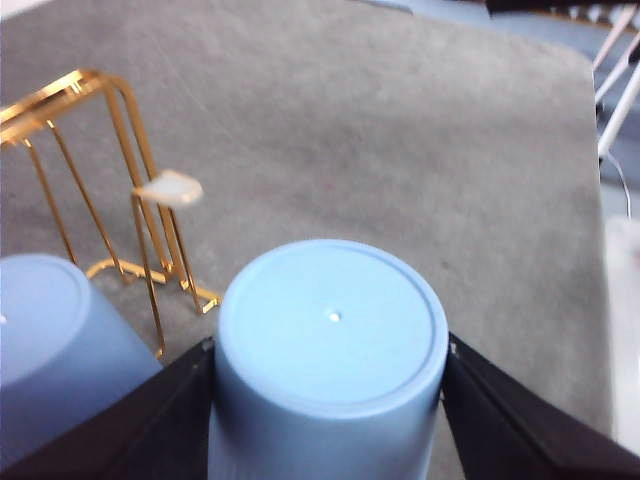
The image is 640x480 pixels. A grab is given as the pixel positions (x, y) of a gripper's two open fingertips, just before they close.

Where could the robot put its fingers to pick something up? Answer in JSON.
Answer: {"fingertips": [[106, 211], [238, 242]]}

